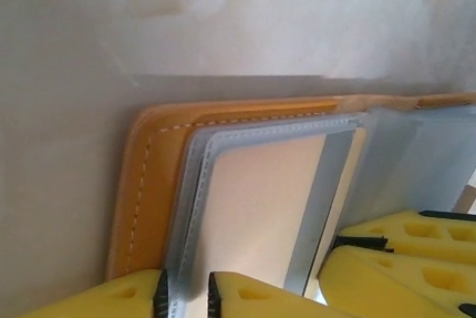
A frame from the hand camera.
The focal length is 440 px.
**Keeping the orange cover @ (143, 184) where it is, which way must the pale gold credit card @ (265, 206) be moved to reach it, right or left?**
left

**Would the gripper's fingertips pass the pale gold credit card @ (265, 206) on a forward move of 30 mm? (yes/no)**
yes

